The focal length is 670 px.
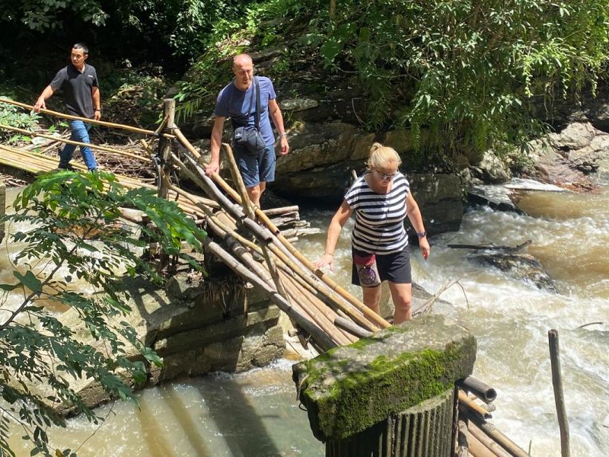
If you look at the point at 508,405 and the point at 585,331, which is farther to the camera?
the point at 585,331

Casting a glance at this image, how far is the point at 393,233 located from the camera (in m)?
4.34

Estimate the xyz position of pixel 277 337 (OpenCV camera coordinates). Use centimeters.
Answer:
(-23, 94, 580)

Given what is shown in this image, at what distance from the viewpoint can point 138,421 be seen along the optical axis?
4.77 m

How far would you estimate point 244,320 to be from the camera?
5556 mm

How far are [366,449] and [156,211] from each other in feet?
3.98

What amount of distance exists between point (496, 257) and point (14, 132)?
661 centimetres

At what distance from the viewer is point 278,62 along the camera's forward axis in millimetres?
9307

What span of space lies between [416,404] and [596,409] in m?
3.59

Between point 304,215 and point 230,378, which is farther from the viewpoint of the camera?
point 304,215

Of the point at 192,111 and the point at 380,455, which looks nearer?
the point at 380,455

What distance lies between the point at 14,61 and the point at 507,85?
808 cm

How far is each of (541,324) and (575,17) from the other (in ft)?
11.3

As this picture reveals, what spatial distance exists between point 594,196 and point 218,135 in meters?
7.45

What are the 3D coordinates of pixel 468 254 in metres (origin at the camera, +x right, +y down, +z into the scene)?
(1.99, 0.31, 8.18)

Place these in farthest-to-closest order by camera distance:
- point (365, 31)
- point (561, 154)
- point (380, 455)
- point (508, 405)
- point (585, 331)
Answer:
1. point (561, 154)
2. point (365, 31)
3. point (585, 331)
4. point (508, 405)
5. point (380, 455)

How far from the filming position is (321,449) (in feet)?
15.3

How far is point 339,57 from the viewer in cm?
913

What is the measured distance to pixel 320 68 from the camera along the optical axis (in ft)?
30.5

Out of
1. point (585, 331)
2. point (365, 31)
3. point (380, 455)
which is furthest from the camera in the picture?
point (365, 31)

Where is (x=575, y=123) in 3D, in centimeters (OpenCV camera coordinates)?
(491, -192, 1229)

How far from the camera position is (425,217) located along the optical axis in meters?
8.74

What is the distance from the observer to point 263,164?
5.68 m
